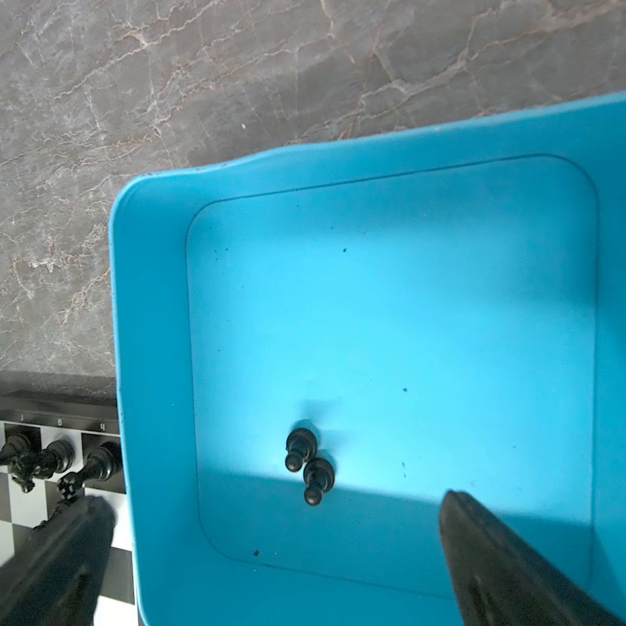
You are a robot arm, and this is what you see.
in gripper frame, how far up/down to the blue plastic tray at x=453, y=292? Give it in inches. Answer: 1.0 in up.
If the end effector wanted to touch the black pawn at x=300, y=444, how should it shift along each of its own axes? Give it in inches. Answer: 0.6 in to the right; 1.7 in down; 2.5 in forward.
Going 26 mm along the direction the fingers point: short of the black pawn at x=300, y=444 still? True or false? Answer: True.
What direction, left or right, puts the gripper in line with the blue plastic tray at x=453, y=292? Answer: Right.
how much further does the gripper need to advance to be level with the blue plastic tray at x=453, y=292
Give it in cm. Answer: 7.9 cm.
